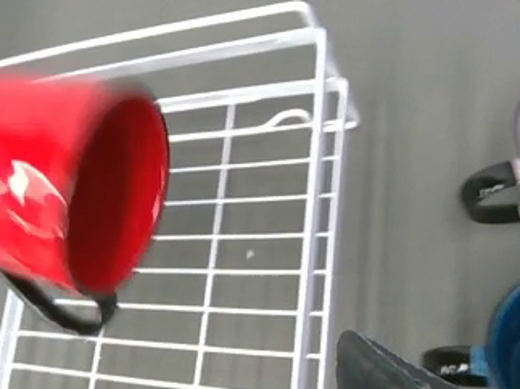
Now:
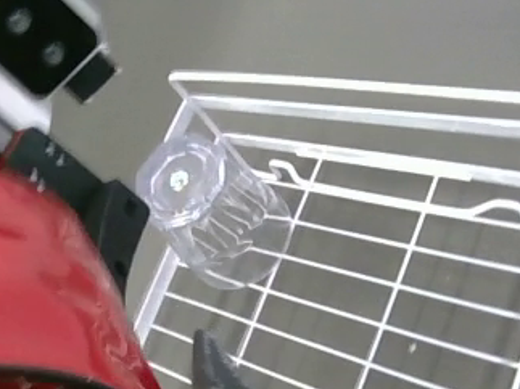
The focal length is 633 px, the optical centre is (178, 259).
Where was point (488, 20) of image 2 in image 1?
out of view
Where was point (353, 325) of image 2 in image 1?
[196, 245]
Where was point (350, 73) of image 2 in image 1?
[149, 40]
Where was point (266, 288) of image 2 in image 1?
hidden
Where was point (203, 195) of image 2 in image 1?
hidden
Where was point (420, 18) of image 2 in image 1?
out of view
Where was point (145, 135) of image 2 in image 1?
out of view
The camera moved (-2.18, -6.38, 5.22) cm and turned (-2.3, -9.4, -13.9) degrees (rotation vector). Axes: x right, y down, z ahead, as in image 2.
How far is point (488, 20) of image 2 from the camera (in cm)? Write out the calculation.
Same point in image 1: out of view, so can't triangulate
Estimated depth ≈ 47.9 cm
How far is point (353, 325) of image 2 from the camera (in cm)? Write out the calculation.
Same point in image 1: (196, 245)
Lens distortion: small
Corrected for the turn = (196, 245) rotated by (2.3, 9.4, 13.9) degrees = (307, 237)
Shift in y = 237 - 325 = -88 px
Pixels from centre = 237 - 259 = -22 px
Depth = (focal length × move down - pixels from centre × move ahead) / shift = (633 × (-6.38) - (-22) × 5.22) / (-88) = (-4038.54 - (-114.84)) / (-88) = -3923.7 / (-88) = 44.6 cm
